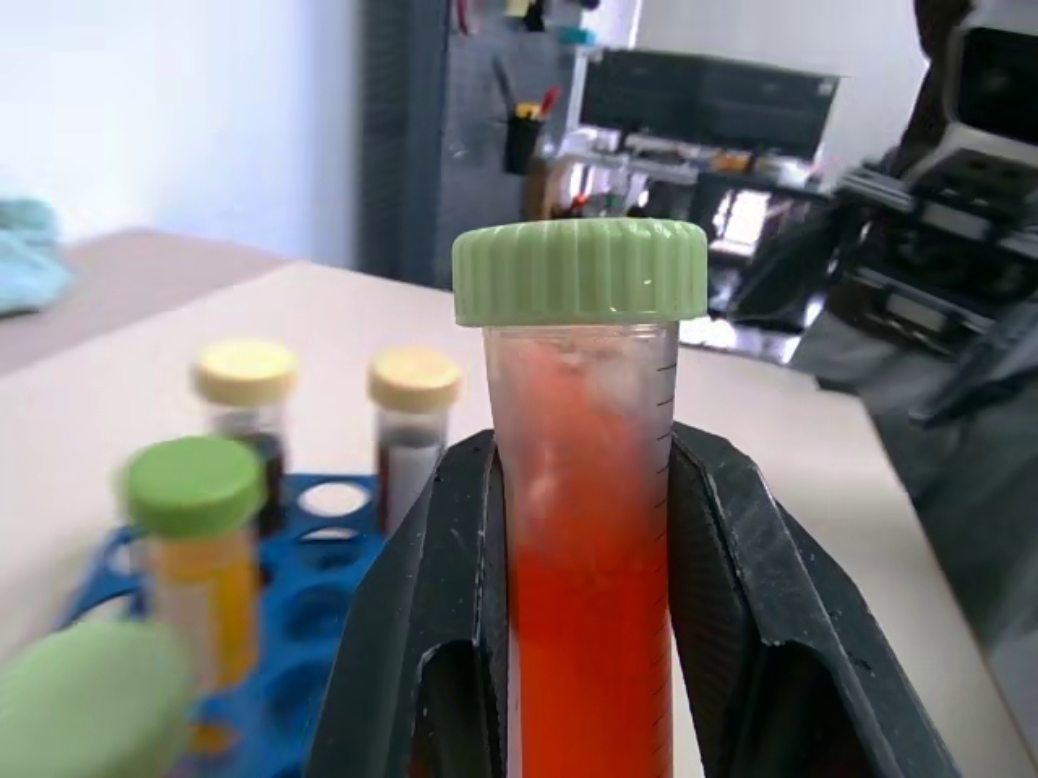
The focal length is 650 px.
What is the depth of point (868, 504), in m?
0.43
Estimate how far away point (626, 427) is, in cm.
7.9
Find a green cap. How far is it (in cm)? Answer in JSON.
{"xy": [574, 271], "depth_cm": 7.3}
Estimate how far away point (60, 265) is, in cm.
56.6
